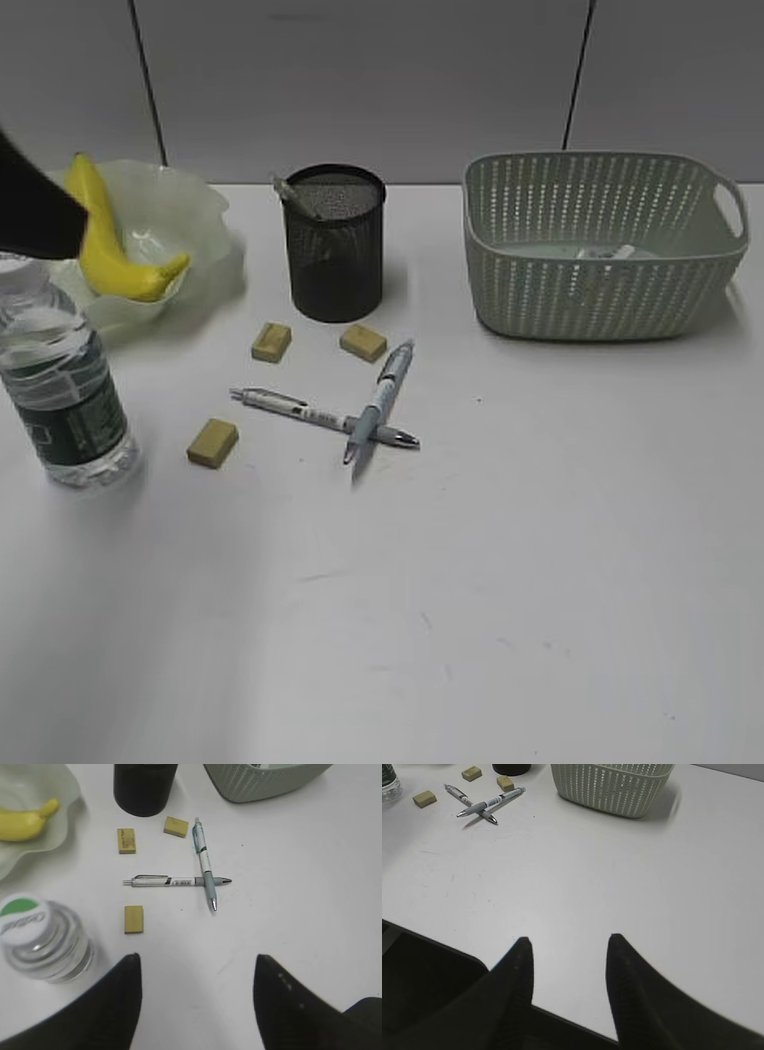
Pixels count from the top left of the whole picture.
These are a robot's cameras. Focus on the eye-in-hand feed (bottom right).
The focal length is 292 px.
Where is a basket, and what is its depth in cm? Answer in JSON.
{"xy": [612, 785], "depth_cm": 47.3}
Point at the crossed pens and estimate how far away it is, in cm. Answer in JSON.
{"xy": [483, 806], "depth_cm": 49.7}
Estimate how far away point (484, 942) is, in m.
0.372
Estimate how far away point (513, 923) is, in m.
0.389
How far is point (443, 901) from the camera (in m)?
0.406
